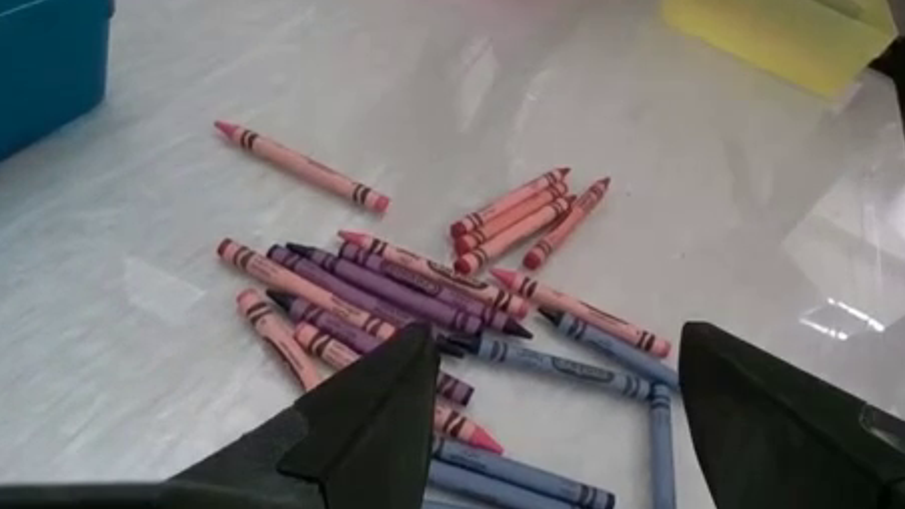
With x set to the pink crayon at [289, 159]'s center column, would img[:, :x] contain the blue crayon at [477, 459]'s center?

no

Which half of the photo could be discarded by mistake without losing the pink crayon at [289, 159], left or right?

right

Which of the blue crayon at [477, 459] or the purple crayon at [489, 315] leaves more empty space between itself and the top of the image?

the blue crayon

